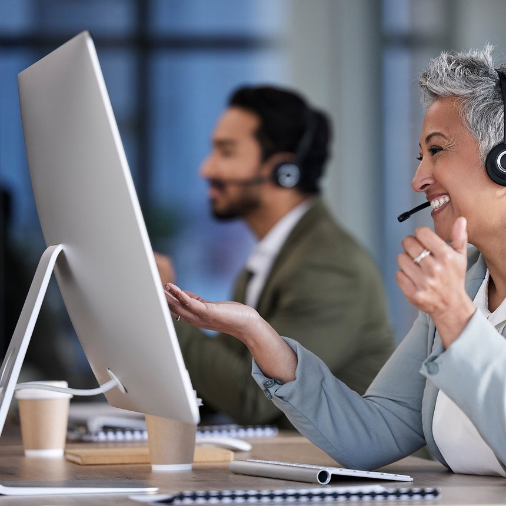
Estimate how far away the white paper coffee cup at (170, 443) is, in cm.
365.5
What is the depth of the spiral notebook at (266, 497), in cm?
330.7
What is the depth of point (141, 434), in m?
4.198
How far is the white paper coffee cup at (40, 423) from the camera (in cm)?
394.9
